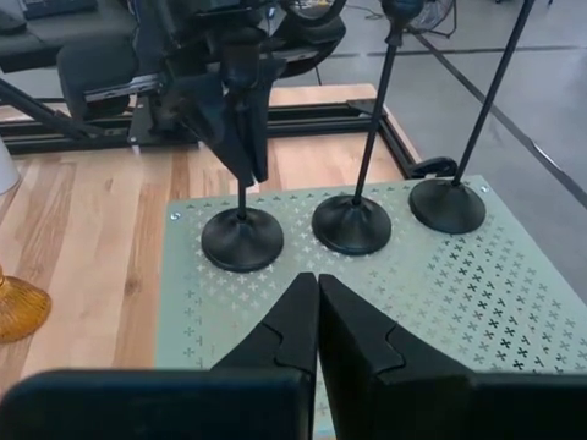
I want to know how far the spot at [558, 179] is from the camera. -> 2094 mm
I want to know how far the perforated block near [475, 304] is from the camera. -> 298 mm
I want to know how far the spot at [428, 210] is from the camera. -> 355 mm
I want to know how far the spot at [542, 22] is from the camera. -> 3707 mm
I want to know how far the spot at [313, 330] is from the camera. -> 72 mm
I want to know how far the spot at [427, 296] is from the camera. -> 303 mm
